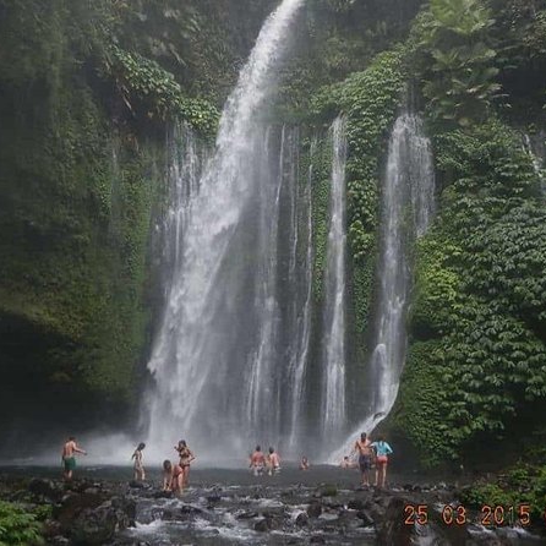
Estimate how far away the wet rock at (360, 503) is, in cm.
937.5
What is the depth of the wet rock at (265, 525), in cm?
846.9
